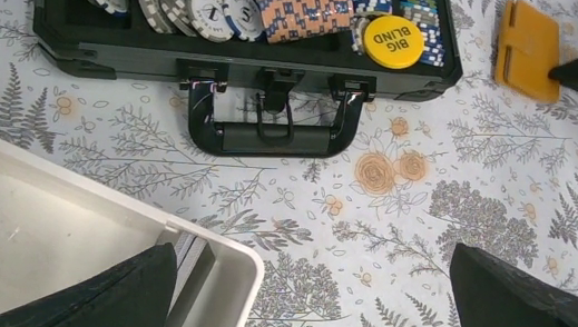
does the camera sit more than 20 centimeters from pixel (173, 205)
a) No
b) Yes
b)
What's the 3D distance pixel (568, 57) to pixel (344, 164)?
a) 21.4 centimeters
b) 34.0 centimeters
b)
Ranking pixel (316, 157) and pixel (530, 23) by distance from the camera, which comes out farther?
a) pixel (530, 23)
b) pixel (316, 157)
a)
Tell me the distance from the viewpoint to pixel (568, 57).
a) 78.3 centimeters
b) 27.8 centimeters
c) 39.3 centimeters
d) 55.5 centimeters
d)
how far apart pixel (316, 157) and pixel (260, 52)
a) 9.8 centimeters
b) 16.9 centimeters
c) 50.4 centimeters
d) 29.2 centimeters
a)
